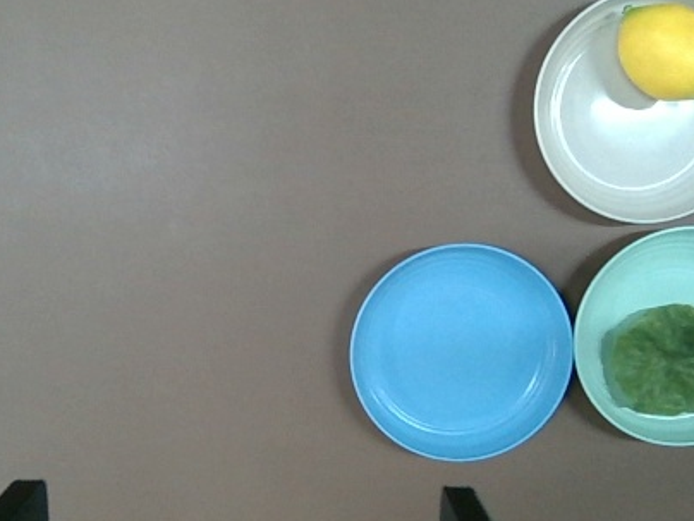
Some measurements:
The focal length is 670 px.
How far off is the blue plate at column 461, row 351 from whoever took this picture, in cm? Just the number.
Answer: 61.8
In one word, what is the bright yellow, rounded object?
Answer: Lemon
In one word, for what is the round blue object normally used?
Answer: Serving
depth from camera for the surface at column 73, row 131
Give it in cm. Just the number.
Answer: 58.1
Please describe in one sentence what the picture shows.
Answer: The picture shows a greyish-brown surface with an empty blue plate, a white dish holding a yellow lemon, and a pale green dish holding a green leafy item, with two dark gripper tips at the bottom edge.
